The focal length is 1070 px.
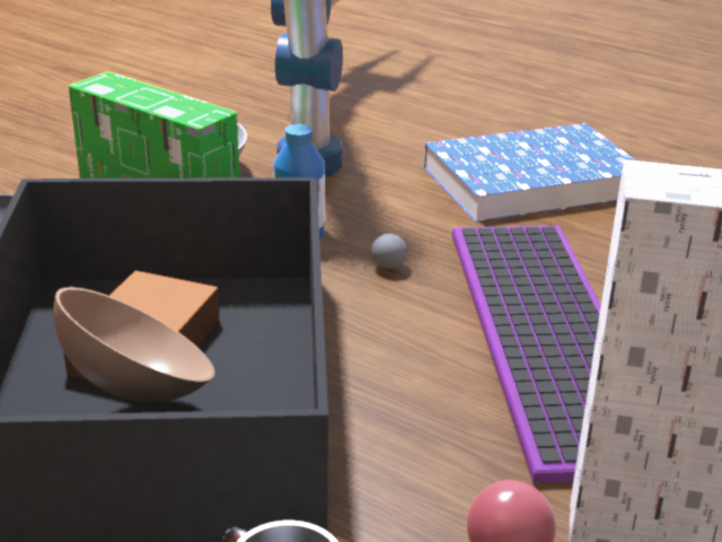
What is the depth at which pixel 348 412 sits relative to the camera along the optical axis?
38.18 inches

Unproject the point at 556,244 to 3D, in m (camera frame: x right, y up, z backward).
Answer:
(0.224, 0.030, -1.219)

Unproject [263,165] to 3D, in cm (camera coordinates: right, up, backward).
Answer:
(-13.0, 14.0, -142.8)

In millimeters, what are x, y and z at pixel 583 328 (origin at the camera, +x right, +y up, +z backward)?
(224, -57, -1068)

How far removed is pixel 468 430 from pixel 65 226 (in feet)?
1.565

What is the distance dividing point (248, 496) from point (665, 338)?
0.328m

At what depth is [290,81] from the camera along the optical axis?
1346 mm

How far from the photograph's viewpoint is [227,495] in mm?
805

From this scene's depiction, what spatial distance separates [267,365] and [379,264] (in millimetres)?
214

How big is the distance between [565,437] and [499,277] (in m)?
0.275

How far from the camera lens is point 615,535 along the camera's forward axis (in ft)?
2.641

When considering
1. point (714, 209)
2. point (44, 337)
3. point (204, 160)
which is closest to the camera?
point (714, 209)

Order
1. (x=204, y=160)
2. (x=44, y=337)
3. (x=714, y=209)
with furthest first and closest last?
(x=204, y=160)
(x=44, y=337)
(x=714, y=209)

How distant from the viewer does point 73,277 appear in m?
1.153

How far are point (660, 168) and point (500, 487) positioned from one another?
26.2cm

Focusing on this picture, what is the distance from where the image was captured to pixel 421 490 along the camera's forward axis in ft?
2.892

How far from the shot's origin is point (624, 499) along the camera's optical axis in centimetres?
78.6

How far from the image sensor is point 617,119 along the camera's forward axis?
1599 mm

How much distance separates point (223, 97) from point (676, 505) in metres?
1.058

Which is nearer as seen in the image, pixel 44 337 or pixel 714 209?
pixel 714 209

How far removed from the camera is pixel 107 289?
1140 millimetres
